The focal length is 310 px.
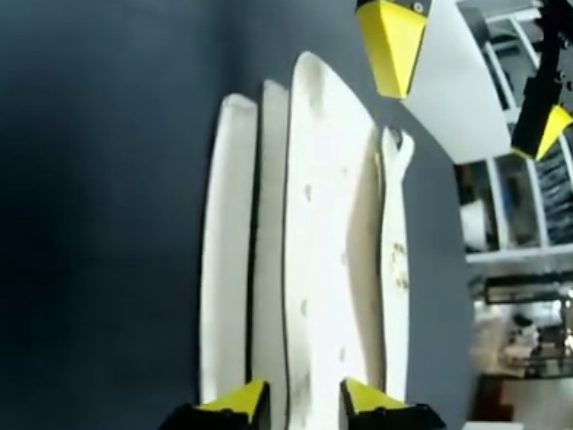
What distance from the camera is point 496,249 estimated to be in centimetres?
202.3

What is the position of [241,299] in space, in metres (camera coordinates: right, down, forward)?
(-0.024, 0.043, 0.153)

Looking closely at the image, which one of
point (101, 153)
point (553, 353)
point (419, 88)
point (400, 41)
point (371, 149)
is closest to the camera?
point (400, 41)

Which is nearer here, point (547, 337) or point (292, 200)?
point (292, 200)

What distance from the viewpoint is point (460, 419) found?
452 millimetres

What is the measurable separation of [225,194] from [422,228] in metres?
0.307

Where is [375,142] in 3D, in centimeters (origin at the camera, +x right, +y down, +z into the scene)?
(5.6, -4.8, 19.1)

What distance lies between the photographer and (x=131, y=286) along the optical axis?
12.1cm

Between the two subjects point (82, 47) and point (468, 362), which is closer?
point (82, 47)

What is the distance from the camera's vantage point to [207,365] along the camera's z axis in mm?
132

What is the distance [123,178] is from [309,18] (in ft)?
0.871

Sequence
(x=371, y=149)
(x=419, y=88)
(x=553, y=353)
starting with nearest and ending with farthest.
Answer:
1. (x=371, y=149)
2. (x=419, y=88)
3. (x=553, y=353)

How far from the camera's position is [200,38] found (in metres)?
0.174

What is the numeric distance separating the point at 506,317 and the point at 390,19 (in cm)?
403.1

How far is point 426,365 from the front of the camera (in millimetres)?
336

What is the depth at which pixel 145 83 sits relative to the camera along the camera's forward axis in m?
0.142

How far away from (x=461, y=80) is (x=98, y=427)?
1.636 feet

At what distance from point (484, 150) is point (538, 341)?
11.800ft

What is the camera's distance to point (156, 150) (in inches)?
5.60

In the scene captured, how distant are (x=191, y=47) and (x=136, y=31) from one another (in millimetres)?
38

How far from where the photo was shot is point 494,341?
9.648 feet

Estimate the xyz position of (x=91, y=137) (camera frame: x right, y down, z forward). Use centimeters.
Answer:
(-8.8, -3.9, 11.8)

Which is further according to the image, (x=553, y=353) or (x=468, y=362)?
(x=553, y=353)
